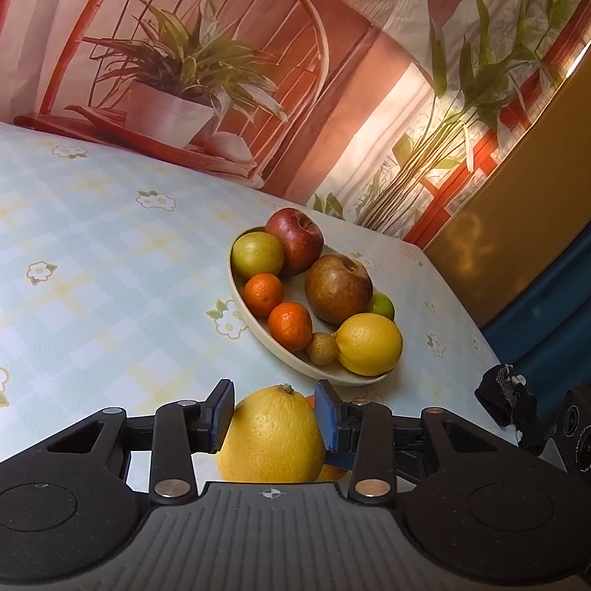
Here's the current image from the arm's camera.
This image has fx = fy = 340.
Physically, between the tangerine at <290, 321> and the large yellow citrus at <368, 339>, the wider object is the large yellow citrus.
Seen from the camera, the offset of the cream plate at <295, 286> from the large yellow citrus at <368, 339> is 0.057 m left, 0.049 m up and 0.074 m forward.
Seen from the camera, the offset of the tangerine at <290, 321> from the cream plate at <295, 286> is 0.010 m left, 0.033 m down and 0.089 m back.
